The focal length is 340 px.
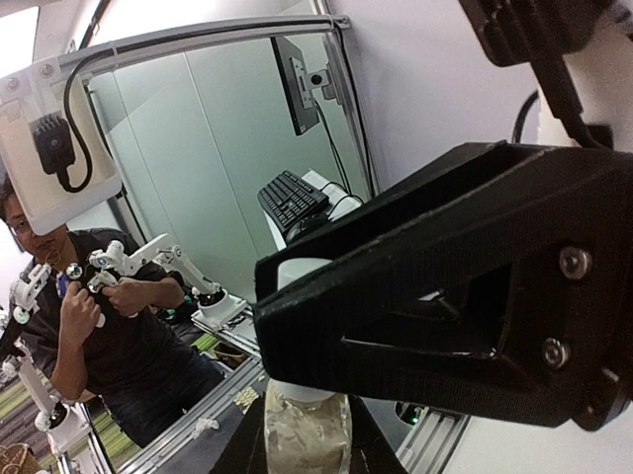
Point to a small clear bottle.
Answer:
[308, 431]

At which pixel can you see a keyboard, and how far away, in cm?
[292,197], 89.4 cm

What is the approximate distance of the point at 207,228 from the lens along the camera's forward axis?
2.22 metres

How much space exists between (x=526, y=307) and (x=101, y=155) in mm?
363

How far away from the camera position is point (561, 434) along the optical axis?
0.43 m

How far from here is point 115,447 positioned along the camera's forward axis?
5.159 ft

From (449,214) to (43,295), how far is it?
39.44 inches

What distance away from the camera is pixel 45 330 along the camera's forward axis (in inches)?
27.88

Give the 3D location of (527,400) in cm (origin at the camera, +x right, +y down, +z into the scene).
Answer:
(5.1, 3.8, 6.3)

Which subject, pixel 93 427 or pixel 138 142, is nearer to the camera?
pixel 93 427

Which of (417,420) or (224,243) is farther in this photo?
(224,243)

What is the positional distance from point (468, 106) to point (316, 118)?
366 mm

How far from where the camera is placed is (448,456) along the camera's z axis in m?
0.49

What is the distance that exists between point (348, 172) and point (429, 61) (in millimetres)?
368

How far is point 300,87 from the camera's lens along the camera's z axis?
667mm

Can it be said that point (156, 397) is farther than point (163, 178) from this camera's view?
No

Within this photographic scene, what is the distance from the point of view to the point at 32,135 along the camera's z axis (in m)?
0.23

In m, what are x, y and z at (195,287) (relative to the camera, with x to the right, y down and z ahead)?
(-0.367, 0.162, 1.053)

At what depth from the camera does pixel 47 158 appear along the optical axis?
249 millimetres
